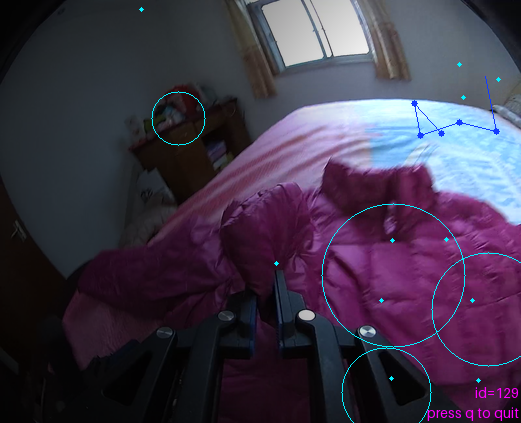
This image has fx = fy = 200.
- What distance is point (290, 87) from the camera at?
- 1.545m
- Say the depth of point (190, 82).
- 1.559m
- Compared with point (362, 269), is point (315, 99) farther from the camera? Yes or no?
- yes
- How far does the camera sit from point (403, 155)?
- 0.304m
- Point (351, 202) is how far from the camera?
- 0.223m
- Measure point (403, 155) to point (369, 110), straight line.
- 0.484m
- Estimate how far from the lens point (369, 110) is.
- 0.630m
